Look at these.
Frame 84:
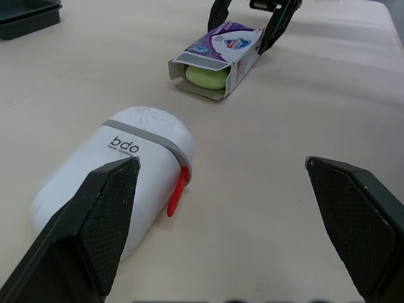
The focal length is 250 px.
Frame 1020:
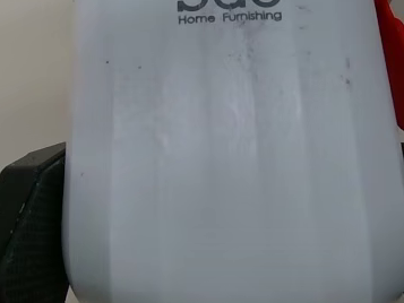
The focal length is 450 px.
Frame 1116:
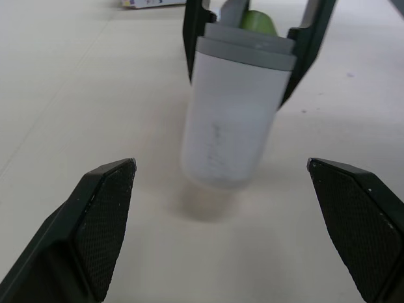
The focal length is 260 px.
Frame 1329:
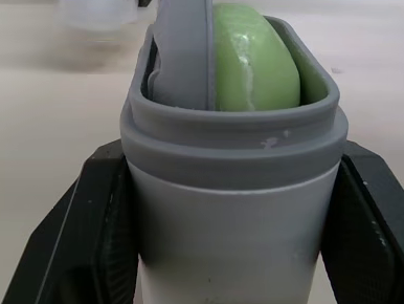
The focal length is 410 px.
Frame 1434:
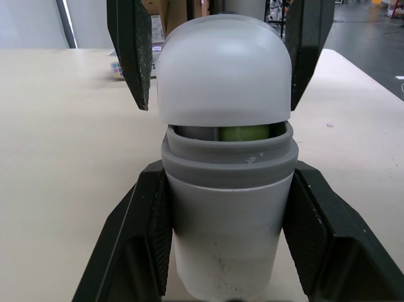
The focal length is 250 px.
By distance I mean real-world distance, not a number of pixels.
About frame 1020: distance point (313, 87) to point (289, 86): 0.4 centimetres
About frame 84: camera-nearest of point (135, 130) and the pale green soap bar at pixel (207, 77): point (135, 130)
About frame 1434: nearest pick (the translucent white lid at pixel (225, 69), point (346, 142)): the translucent white lid at pixel (225, 69)
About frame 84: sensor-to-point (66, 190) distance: 12.7 centimetres
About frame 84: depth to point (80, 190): 6.8 centimetres
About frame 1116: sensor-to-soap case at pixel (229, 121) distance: 11.8 centimetres
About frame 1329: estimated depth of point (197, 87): 6.8 centimetres
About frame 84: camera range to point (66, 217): 6.0 centimetres
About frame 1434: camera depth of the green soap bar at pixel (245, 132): 6.6 centimetres
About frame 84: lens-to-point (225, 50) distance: 25.9 centimetres
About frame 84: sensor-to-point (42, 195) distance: 12.5 centimetres
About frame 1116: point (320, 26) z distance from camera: 12.0 centimetres
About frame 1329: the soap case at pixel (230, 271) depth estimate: 7.6 centimetres
